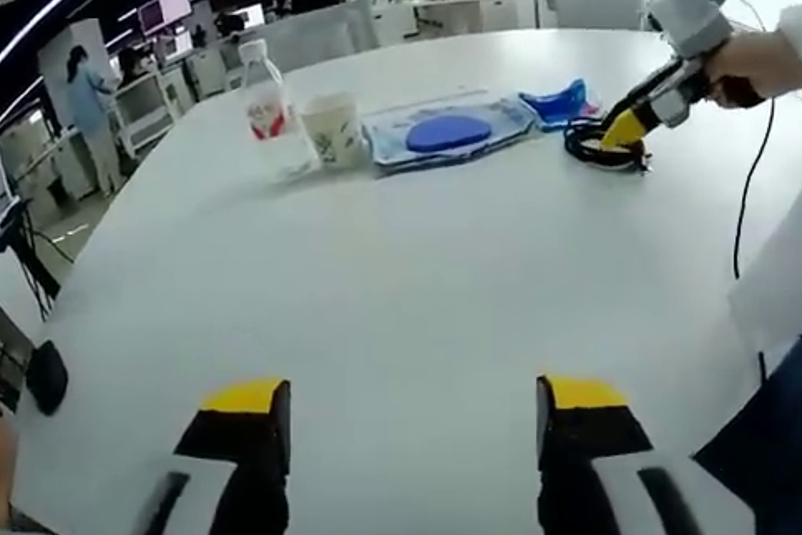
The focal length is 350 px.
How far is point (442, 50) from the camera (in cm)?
87.7
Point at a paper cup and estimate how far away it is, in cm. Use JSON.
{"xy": [329, 115], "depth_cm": 36.0}
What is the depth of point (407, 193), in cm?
35.4
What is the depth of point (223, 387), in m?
0.204
